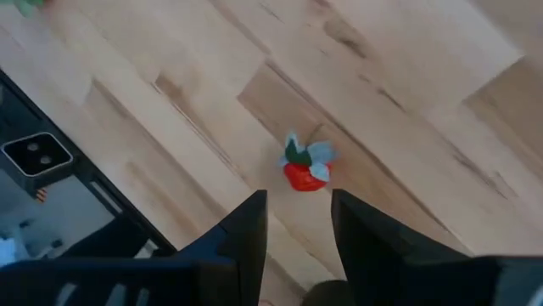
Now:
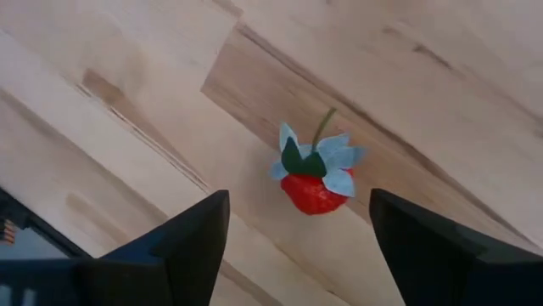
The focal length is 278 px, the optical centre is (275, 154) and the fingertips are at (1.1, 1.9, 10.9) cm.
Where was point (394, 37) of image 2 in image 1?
[365, 82]
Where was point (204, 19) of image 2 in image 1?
[245, 53]
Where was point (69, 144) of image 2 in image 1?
[137, 123]
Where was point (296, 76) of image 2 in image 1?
[300, 97]
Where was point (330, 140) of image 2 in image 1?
[318, 144]
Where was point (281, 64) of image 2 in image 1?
[291, 88]
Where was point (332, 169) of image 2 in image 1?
[315, 162]
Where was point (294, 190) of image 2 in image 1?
[290, 174]
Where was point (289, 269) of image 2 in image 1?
[282, 233]
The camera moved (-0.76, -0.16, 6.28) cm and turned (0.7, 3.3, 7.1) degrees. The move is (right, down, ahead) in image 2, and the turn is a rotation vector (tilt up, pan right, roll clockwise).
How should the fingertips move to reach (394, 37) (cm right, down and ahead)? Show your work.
In image 1: (365, 82)
Lens distortion: small
Corrected for the turn = (365, 82) rotated by (-0.7, -3.3, -7.1) degrees = (338, 77)
Disparity in x = 338 - 394 = -56 px
Pixels from centre = 338 - 275 = 63 px
Depth = (focal length · move right - pixels from centre · move ahead) / disparity = (278 · (-0.76) - 63 · 6.28) / (-56) = (-211.28 - 395.64) / (-56) = -606.92 / (-56) = 10.8 cm
Right of the camera = (x - centre x) · depth / focal length = (394 - 275) · 10.8 / 278 = 4.6 cm
Down from the camera = (y - centre y) · depth / focal length = (37 - 154) · 10.8 / 278 = -4.5 cm
Offset = (right, down, depth) - fingertips = (4.6, -4.5, 10.8) - (1.1, 1.9, 10.9) = (3.5, -6.4, -0.1) cm
If I closed now, would that point be between the fingertips? no
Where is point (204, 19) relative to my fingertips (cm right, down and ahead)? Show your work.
In image 1: (245, 53)
Lens distortion: small
Corrected for the turn = (245, 53) rotated by (-0.7, -3.3, -7.1) degrees = (217, 61)
Disparity in y = 61 - 19 = 42 px
Pixels from centre = 61 - 154 = -93 px
Depth = (focal length · move down - pixels from centre · move ahead) / disparity = (278 · (-0.16) - (-93) · 6.28) / 42 = (-44.48 - (-584.04)) / 42 = 539.56 / 42 = 12.8 cm
Right of the camera = (x - centre x) · depth / focal length = (204 - 275) · 12.8 / 278 = -3.3 cm
Down from the camera = (y - centre y) · depth / focal length = (19 - 154) · 12.8 / 278 = -6.2 cm
Offset = (right, down, depth) - fingertips = (-3.3, -6.2, 12.8) - (1.1, 1.9, 10.9) = (-4.4, -8.1, 1.9) cm
If I closed now, would that point be between the fingertips? no
